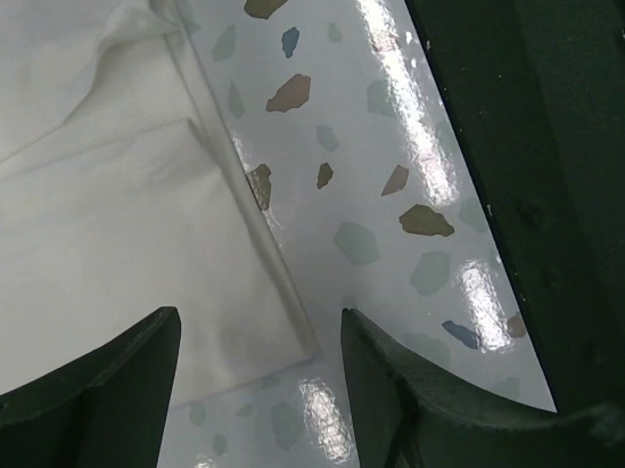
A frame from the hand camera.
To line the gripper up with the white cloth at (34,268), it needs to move 107 millimeters left.
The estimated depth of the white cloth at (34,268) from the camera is 204 millimeters.
